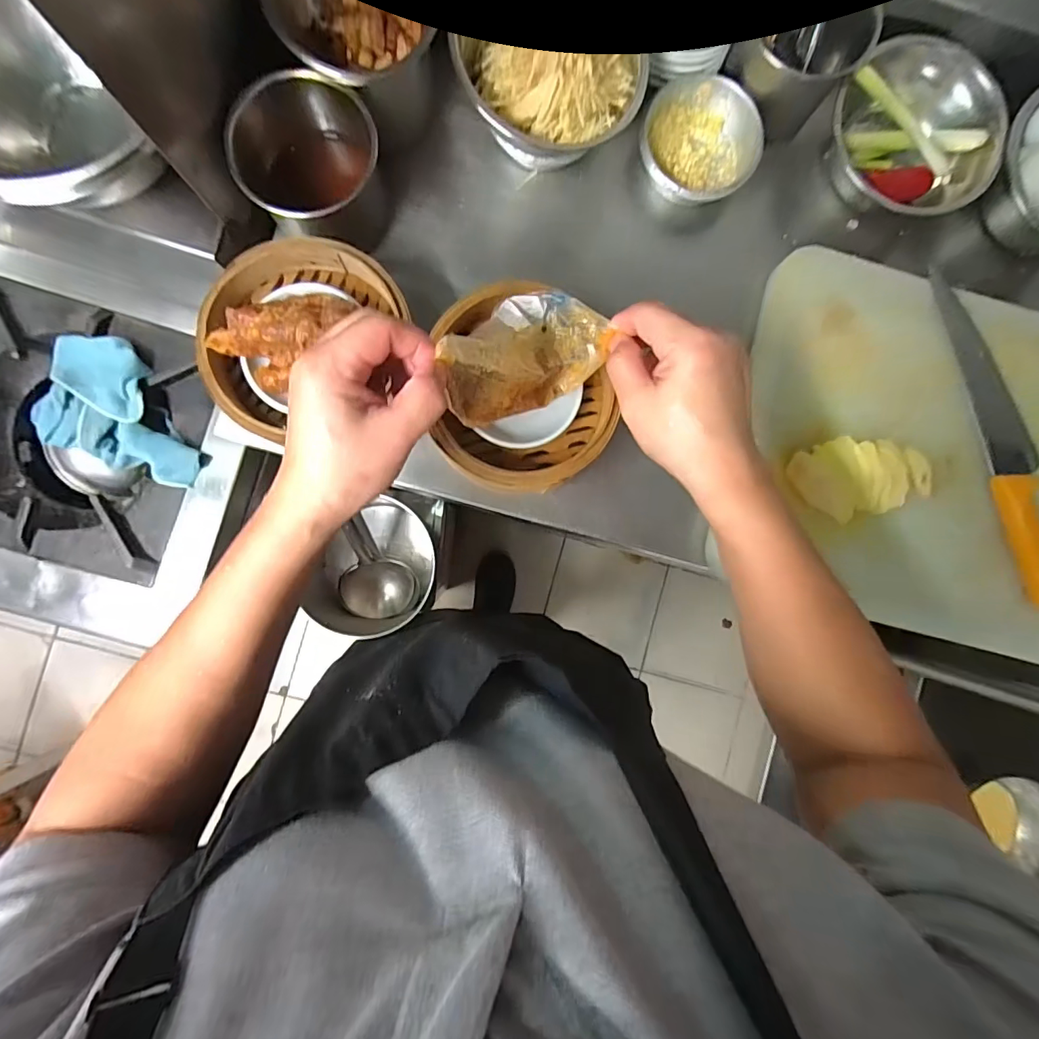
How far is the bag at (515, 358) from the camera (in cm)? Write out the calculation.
Edges: (450, 410), (608, 320)
True span ≈ 12.6 cm
Span in pixels = √((608 − 450)² + (410 − 320)²) = 182 px
Focal length ≈ 490 px
Distance = focal length × true span ÷ span in pixels = 490 × 12.6 ÷ 182 = 33.9 cm
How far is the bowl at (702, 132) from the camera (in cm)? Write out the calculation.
Edges: (702, 75), (702, 205)
True span ≈ 12.9 cm
Span in pixels = 205 − 75 = 130 px
Distance = focal length × true span ÷ span in pixels = 490 × 12.9 ÷ 130 = 48.6 cm
